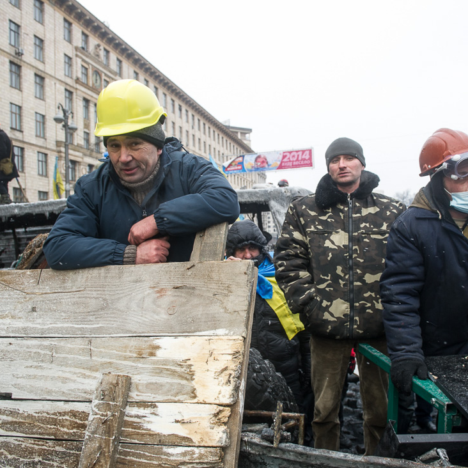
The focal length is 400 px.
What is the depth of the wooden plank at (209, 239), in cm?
168.8
